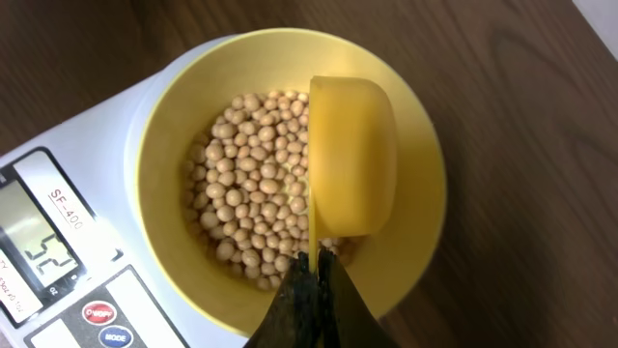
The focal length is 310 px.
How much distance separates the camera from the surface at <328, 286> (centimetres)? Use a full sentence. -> The camera is separated from the surface at <328, 286> by 7.4 cm.
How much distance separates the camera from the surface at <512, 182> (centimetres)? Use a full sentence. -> In this image, the depth of the surface at <512, 182> is roughly 24.6 cm.
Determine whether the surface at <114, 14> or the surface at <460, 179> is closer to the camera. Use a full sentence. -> Comparing the surface at <114, 14> and the surface at <460, 179>, the smaller distance from the camera belongs to the surface at <114, 14>.
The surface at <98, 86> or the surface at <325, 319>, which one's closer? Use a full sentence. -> Out of the surface at <325, 319> and the surface at <98, 86>, closest to the camera is the surface at <325, 319>.
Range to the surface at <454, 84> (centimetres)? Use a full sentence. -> In camera coordinates, the surface at <454, 84> has a depth of 24.8 cm.
